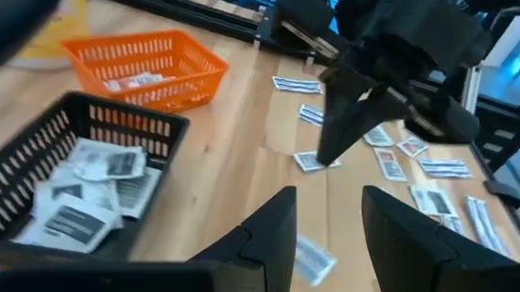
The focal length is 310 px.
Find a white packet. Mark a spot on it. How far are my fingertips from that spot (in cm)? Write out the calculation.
Where the fingertips would meet: pixel (331, 202), depth ≈ 11.0 cm
White packet: pixel (71, 226), depth ≈ 23.6 cm
Ahead = object depth - fingertip depth = 23.6 - 11.0 = 12.6 cm
Right of the fingertips ≈ -19.0 cm
Down from the fingertips ≈ 4.2 cm
Distance = √(ahead² + right² + down²) = √(12.6² + (-19.0)² + 4.2²) = 23.2 cm
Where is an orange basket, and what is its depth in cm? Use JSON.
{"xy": [109, 58], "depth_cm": 37.8}
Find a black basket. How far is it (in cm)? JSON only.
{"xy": [85, 116], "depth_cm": 29.3}
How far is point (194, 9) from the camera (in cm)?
60.8
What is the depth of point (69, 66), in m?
0.388
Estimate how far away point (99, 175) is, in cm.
27.0
